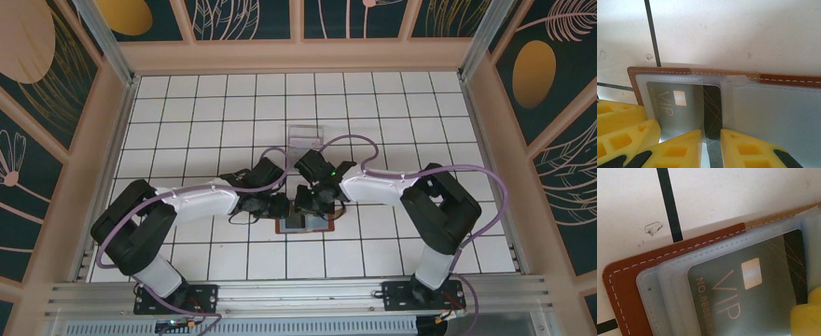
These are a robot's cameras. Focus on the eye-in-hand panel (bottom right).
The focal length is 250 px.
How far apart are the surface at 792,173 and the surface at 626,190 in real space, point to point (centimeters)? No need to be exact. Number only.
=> 7
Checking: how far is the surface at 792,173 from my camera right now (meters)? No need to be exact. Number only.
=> 0.11
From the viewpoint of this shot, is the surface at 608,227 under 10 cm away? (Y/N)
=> Y
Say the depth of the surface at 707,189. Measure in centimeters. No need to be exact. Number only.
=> 10
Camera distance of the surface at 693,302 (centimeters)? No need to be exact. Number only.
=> 9
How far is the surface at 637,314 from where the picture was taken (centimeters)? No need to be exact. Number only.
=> 9
